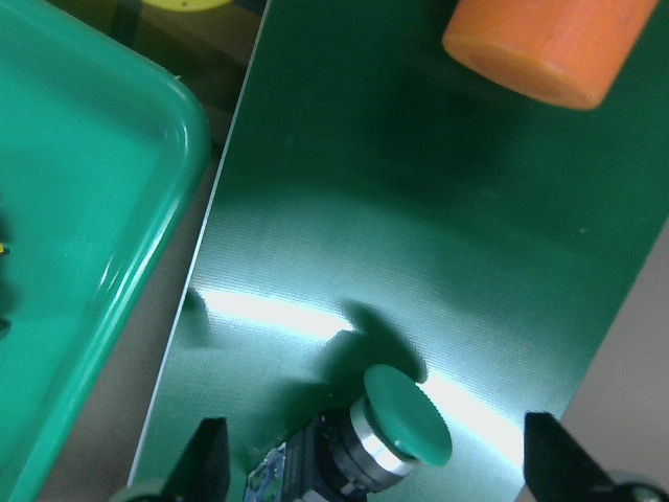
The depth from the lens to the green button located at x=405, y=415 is 0.151 metres.
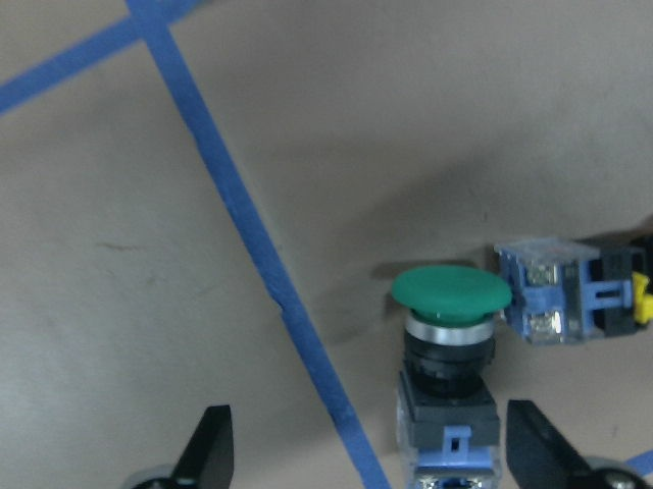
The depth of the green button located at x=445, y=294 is 0.148 metres.
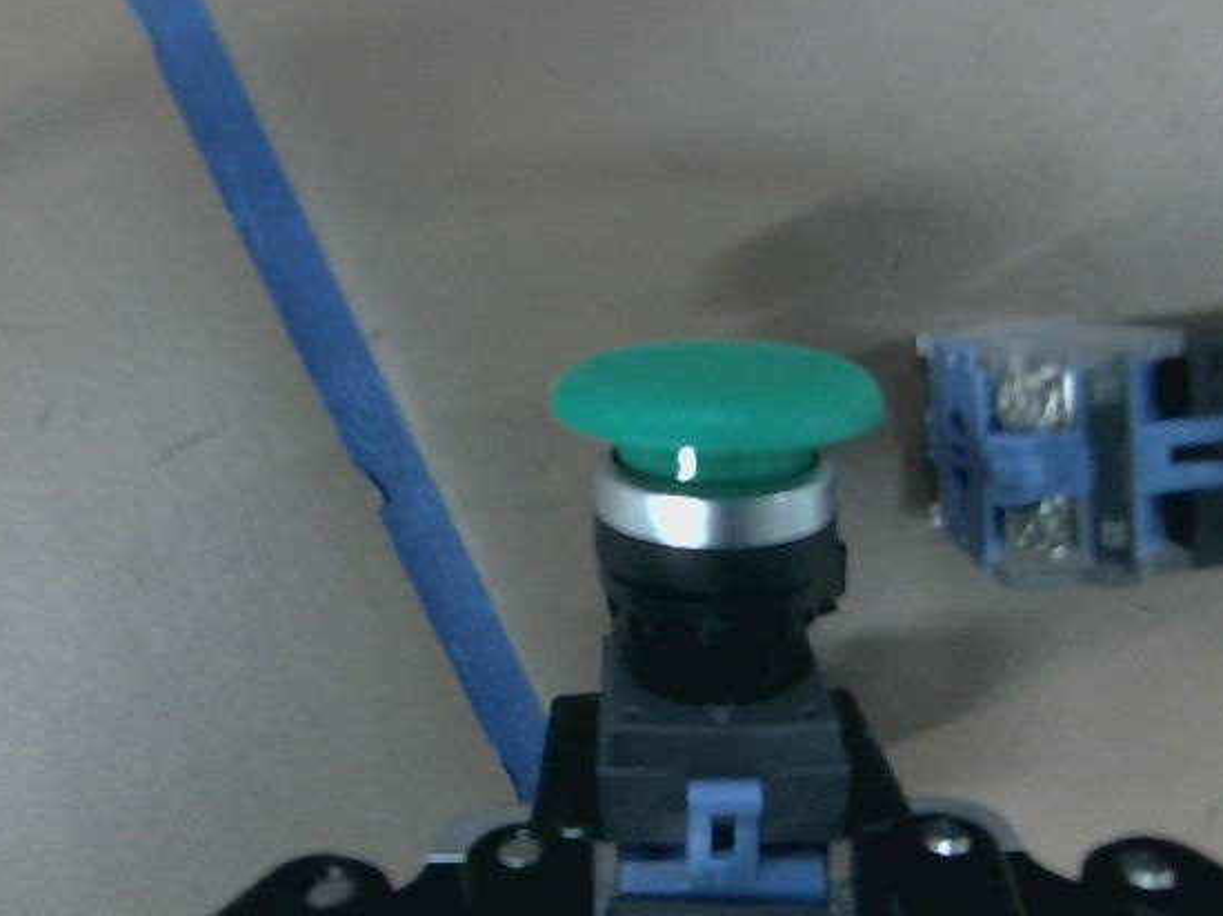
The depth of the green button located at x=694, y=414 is 0.118 metres.
